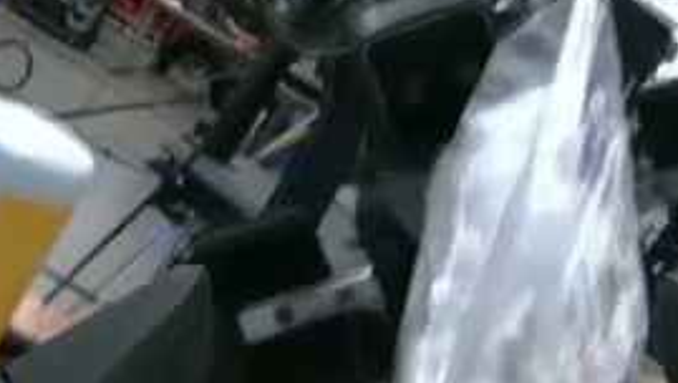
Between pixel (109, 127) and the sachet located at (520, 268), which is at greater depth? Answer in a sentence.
Between pixel (109, 127) and the sachet located at (520, 268), the object deeper in the scene is pixel (109, 127).
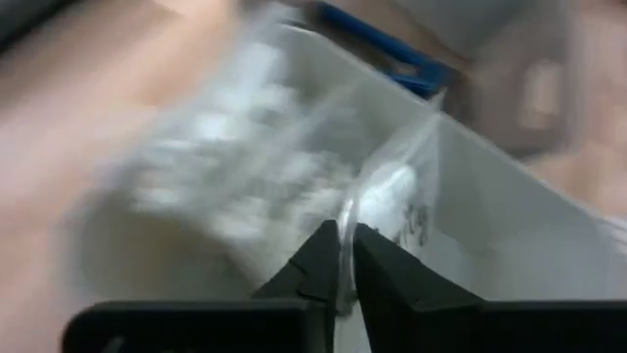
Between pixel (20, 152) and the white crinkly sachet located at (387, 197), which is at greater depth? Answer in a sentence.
Between pixel (20, 152) and the white crinkly sachet located at (387, 197), the object deeper in the scene is pixel (20, 152).
